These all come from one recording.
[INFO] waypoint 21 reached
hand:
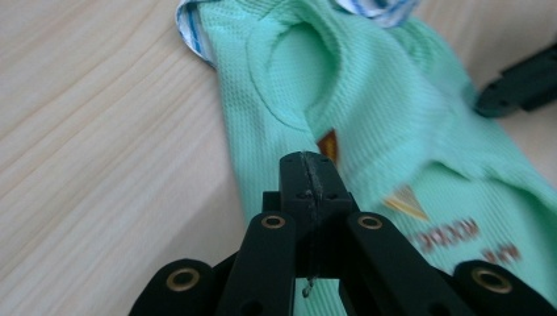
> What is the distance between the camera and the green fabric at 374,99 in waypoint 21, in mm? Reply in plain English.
It's 135 mm away.
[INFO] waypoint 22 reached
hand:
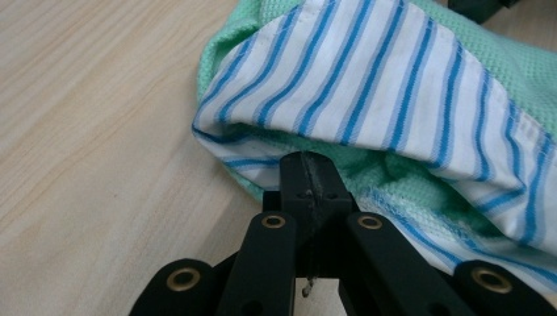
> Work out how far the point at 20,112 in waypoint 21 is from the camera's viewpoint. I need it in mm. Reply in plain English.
It's about 147 mm away.
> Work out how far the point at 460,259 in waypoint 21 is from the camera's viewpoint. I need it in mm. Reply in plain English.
About 143 mm.
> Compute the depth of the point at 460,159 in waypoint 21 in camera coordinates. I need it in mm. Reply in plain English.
I'd estimate 158 mm.
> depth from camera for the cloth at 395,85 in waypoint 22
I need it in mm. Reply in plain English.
103 mm from the camera.
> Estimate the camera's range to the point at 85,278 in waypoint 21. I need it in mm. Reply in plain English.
125 mm.
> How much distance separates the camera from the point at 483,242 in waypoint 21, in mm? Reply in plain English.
147 mm, roughly.
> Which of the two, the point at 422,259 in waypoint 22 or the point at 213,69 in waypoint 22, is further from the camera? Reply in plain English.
I'd go with the point at 213,69 in waypoint 22.
